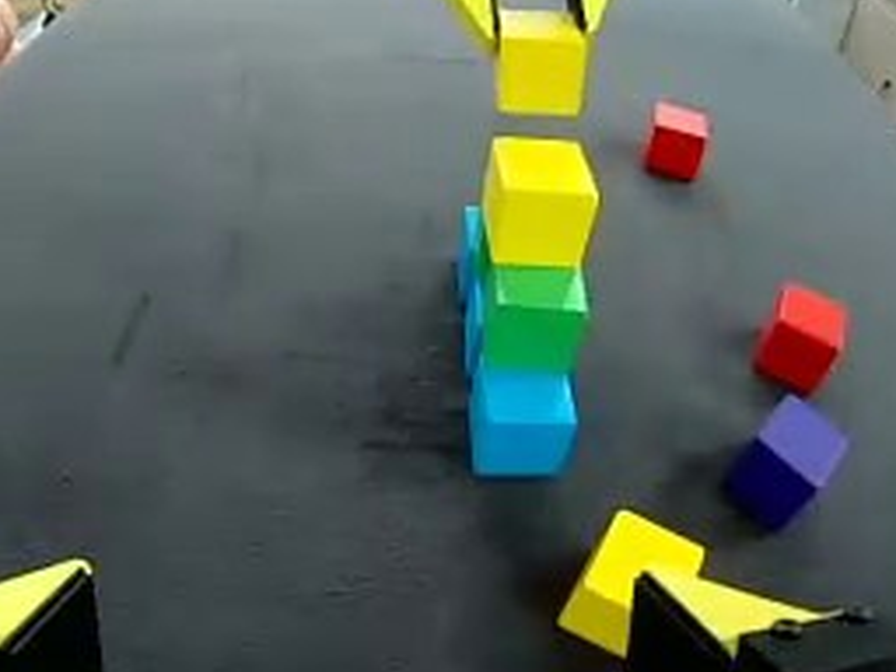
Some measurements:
Which piece, left or right, would the yellow cube at (540, 201) land in if the picture were sliced top to bottom at a point between the yellow cube at (540, 201) and the red cube at (803, 341)?
left
If a robot misplaced the yellow cube at (540, 201) onto the purple cube at (789, 463)'s location, which direction in the image fixes it, left or right?
left
If a sideways scanning beam hits the purple cube at (789, 463) after the green cube at (530, 306), is it travelling toward the right or left?
right
After a vertical flip (top swapped with bottom), which half of the image would the red cube at (803, 341) be in, right or left?
right
